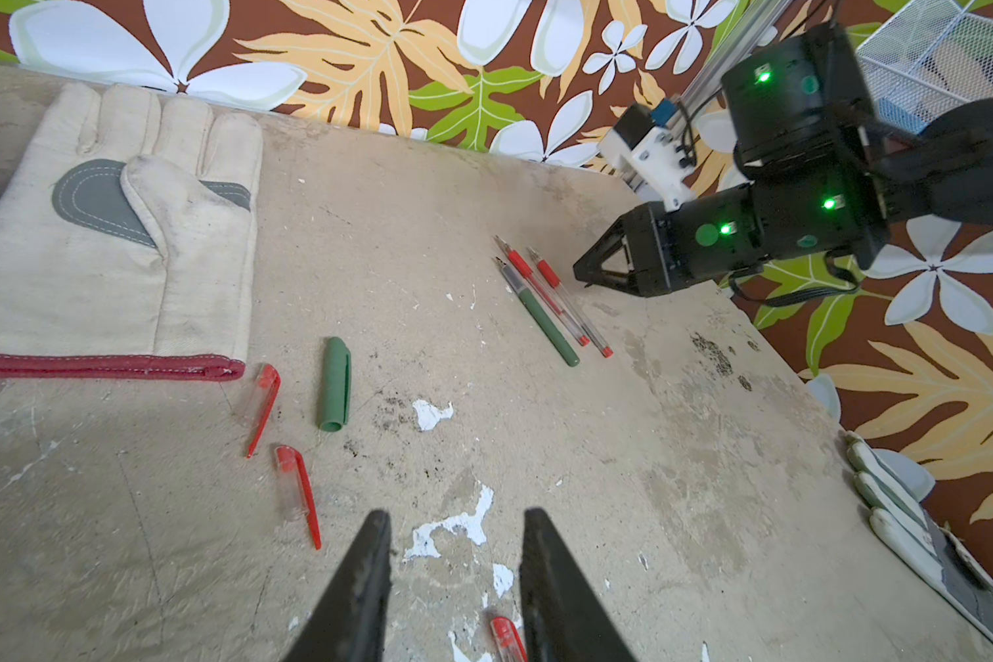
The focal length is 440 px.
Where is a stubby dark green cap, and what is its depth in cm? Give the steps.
Position in the image: (334, 385)
Opposite edges: (332, 432), (338, 337)
Apparent size = √((338 - 332)² + (432 - 337)²) = 95 px
True size ≈ 5.8 cm
Distance from the camera = focal length · true size / apparent size = 440 · 5.8 / 95 = 26.9 cm
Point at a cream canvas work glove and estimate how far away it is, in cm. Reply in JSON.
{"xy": [102, 251], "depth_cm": 25.7}
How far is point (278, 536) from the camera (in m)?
0.21
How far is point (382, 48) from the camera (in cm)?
48.1
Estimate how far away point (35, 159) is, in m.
0.27
